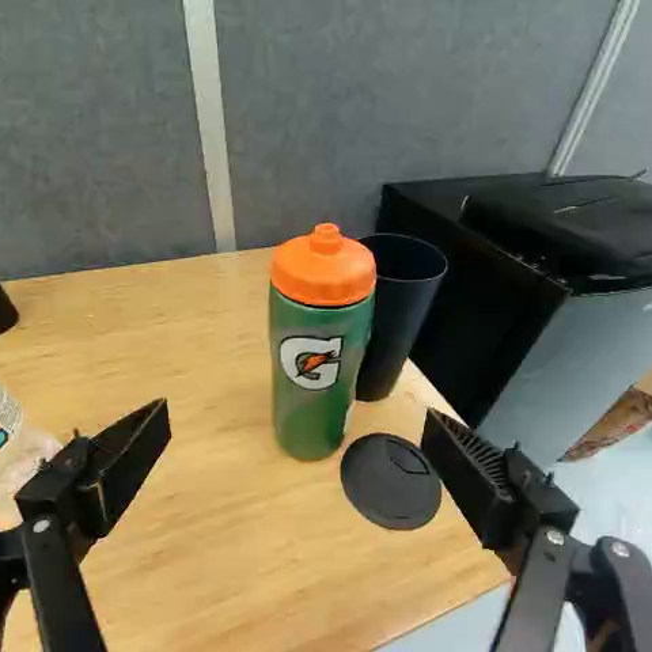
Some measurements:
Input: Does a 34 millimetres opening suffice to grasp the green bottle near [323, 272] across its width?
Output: nope
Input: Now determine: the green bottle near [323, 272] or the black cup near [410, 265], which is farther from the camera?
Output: The black cup, it's more distant.
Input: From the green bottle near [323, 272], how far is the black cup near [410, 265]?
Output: Just about 0.169 metres.
